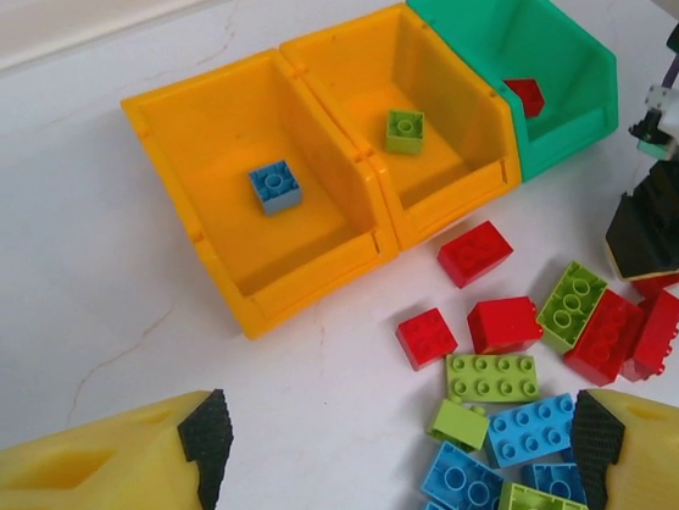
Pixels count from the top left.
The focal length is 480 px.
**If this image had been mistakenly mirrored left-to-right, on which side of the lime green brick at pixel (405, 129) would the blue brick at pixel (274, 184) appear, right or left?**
right

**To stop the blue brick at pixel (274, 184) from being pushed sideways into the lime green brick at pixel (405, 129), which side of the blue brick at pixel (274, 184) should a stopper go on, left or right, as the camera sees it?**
right

